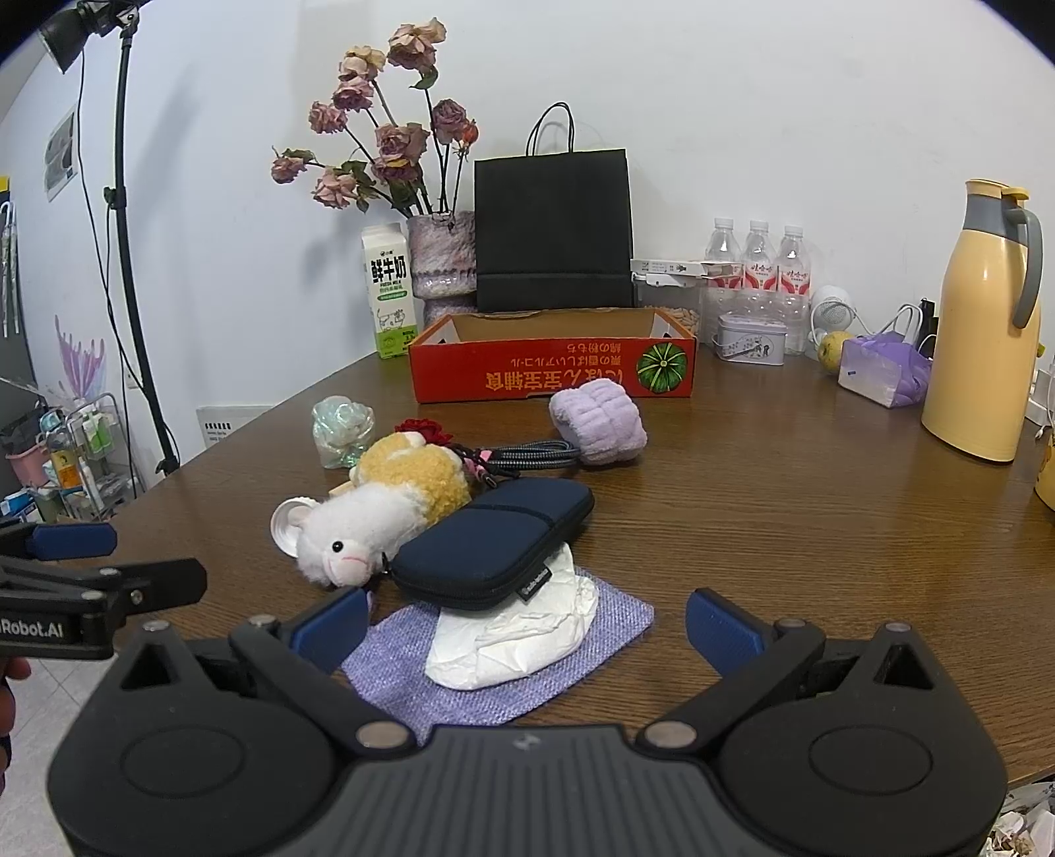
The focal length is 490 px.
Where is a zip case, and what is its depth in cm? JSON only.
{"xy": [488, 552], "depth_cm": 23.9}
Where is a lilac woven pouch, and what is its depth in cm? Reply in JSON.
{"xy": [386, 668], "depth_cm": 21.5}
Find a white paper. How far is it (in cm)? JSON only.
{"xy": [503, 644], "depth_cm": 21.4}
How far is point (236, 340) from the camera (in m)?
1.072
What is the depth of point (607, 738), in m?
0.055
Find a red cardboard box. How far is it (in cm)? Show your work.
Pixel: (514, 355)
Endpoints: (409, 358), (695, 351)
Size in the image = sqrt((695 - 409)**2 + (358 - 351)**2) = 286 px
Actual size ~ 32.0 cm
Distance = focal length * actual size / size in the image = 490 * 32.0 / 286 = 54.8 cm
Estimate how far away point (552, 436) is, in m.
0.458
